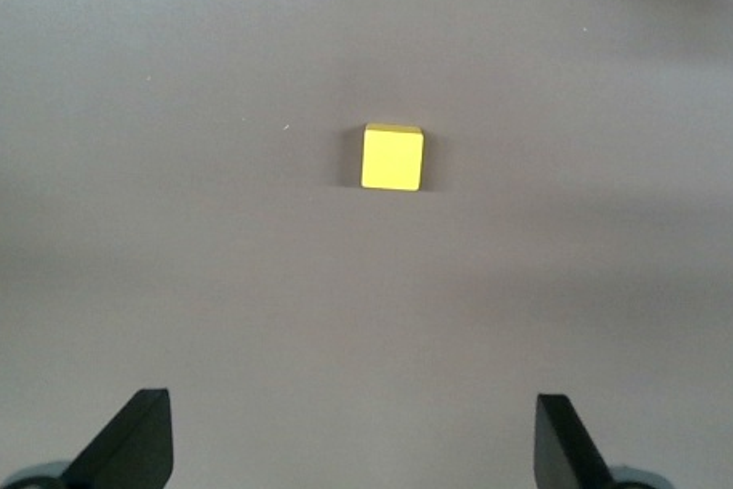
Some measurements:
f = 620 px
The real-world width of the yellow block is close to 2.0 in.
